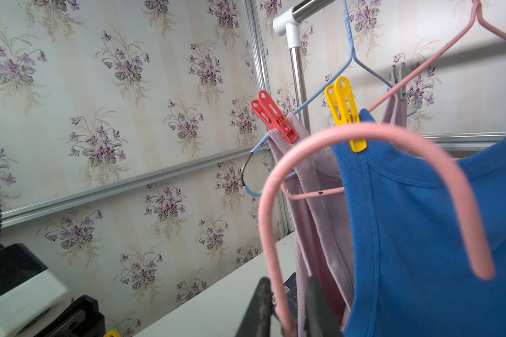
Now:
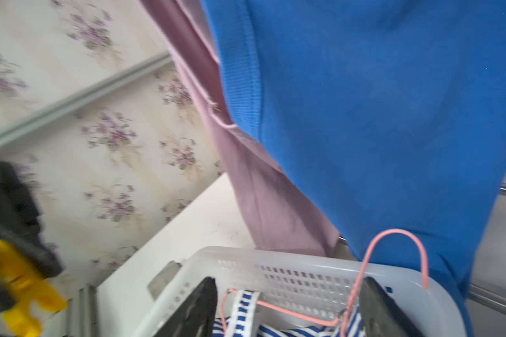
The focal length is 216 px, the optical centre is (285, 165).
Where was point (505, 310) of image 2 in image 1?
out of view
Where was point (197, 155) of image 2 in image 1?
[225, 237]
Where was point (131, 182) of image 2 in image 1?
[163, 252]
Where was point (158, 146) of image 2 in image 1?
[197, 224]
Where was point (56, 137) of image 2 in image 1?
[125, 200]
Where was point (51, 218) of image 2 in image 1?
[86, 273]
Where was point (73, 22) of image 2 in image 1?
[177, 118]
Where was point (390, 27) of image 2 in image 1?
[458, 282]
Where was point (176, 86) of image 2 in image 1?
[230, 176]
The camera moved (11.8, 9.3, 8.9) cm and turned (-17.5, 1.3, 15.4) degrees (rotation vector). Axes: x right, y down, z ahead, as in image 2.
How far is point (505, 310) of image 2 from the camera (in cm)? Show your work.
In image 1: out of view, so can't triangulate
Depth by eye ≈ 21.1 cm
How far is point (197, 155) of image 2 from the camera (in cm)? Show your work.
In image 1: (225, 237)
Lens distortion: small, but non-square pixels can throw off triangulation
Depth by eye ≈ 80.2 cm
